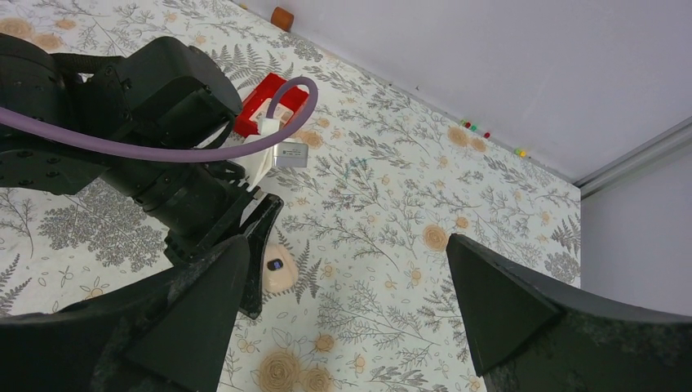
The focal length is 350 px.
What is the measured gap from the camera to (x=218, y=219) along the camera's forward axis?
0.967 feet

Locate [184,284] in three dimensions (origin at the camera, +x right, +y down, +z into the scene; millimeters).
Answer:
(-44, 23, 94)

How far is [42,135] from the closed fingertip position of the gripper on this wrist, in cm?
16.4

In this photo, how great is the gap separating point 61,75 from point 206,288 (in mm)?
202

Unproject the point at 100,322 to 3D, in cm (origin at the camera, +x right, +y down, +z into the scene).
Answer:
(-4.5, 2.2, 6.3)

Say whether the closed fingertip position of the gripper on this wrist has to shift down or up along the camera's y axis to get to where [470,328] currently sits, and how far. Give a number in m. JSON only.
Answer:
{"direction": "down", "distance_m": 0.027}

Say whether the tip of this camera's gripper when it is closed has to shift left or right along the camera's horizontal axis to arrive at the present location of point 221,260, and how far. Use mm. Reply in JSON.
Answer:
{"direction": "left", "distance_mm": 42}

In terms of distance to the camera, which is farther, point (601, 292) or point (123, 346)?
point (601, 292)

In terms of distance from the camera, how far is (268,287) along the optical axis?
1.291 feet

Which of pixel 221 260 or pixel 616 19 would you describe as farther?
pixel 616 19

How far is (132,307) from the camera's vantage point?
0.243ft

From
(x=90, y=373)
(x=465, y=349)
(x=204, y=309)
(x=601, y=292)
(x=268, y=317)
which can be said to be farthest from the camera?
(x=601, y=292)

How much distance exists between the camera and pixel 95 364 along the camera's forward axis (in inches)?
2.40

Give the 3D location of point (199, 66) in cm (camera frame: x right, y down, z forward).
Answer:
(-9.7, -8.7, 22.8)

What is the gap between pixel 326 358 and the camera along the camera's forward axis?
0.381 metres

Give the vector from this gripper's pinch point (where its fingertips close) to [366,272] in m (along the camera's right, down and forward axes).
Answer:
(0.022, 0.071, 0.290)

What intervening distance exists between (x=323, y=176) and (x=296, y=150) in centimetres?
14.0

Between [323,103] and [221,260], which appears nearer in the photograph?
[221,260]

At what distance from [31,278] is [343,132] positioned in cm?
39.5

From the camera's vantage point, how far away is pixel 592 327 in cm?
6.1

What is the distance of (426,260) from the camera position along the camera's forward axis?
1.553 ft

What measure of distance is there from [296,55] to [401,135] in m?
0.216

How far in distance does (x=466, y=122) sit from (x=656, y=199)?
305 mm

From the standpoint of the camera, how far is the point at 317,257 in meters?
0.429

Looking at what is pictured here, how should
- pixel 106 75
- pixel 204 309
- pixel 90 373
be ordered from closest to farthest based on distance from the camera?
pixel 90 373 < pixel 204 309 < pixel 106 75

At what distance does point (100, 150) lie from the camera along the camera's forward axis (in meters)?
0.189

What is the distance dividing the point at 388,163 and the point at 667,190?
1.333ft
